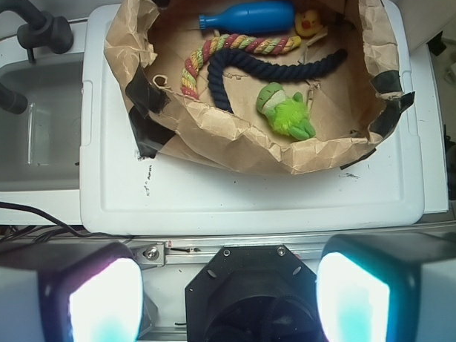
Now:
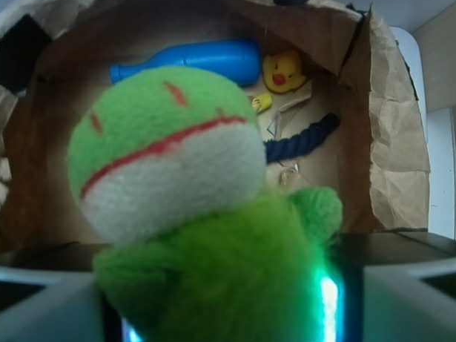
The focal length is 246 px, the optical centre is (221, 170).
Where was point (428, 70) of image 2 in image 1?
[407, 24]
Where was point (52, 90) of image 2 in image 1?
[155, 32]
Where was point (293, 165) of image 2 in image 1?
[317, 84]
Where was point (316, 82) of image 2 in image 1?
[330, 28]
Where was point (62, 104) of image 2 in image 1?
[161, 41]
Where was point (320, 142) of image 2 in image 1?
[334, 67]
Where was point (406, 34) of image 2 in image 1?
[391, 3]
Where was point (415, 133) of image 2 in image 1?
[385, 26]
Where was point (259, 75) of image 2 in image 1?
[292, 25]
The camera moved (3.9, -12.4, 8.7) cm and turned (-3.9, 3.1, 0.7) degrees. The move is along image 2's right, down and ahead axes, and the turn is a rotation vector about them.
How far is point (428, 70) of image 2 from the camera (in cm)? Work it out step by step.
Same point in image 1: (407, 24)
Lens distortion: too large to triangulate
Estimated depth ≈ 20.4 cm
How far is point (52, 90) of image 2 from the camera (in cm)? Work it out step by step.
Same point in image 1: (155, 32)
Lens distortion: too large to triangulate
Estimated depth ≈ 19.2 cm
